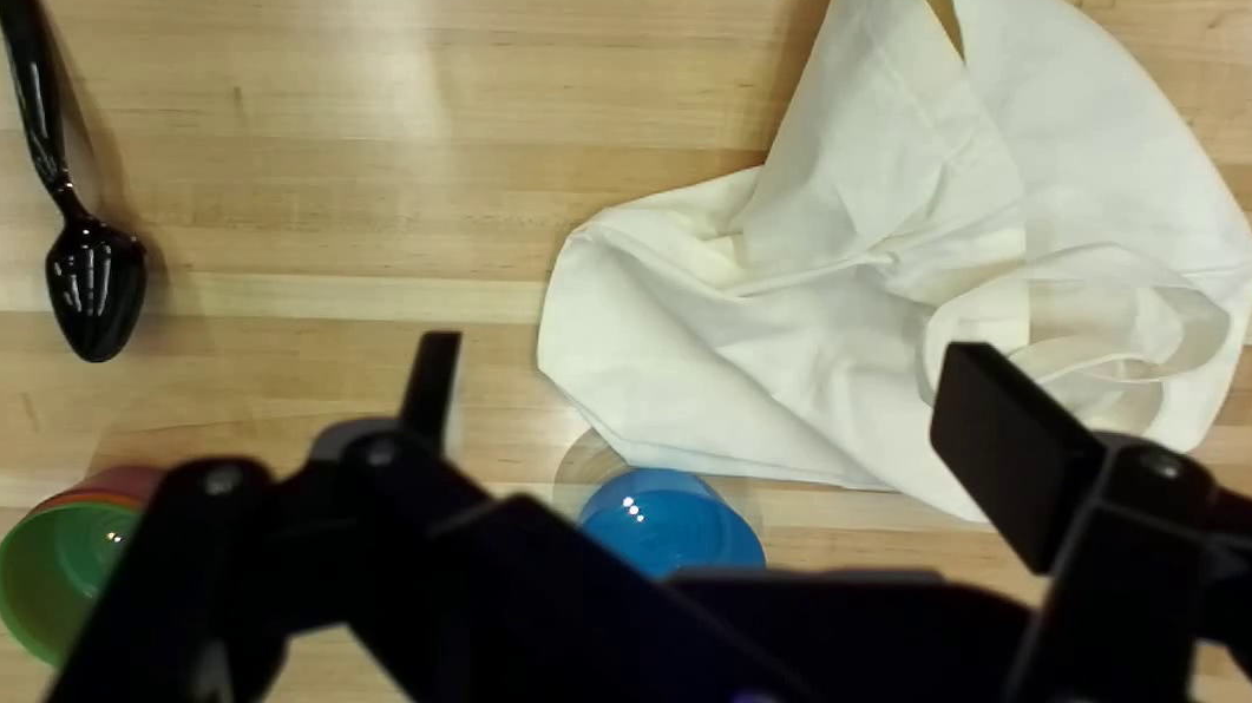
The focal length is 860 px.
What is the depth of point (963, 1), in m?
0.395
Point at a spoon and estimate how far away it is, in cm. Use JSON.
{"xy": [97, 258], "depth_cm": 46.0}
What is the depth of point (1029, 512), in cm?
13.0
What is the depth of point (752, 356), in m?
0.479
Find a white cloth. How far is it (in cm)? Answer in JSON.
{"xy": [983, 199], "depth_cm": 40.4}
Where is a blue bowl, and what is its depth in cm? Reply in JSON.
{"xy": [653, 516], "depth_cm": 51.5}
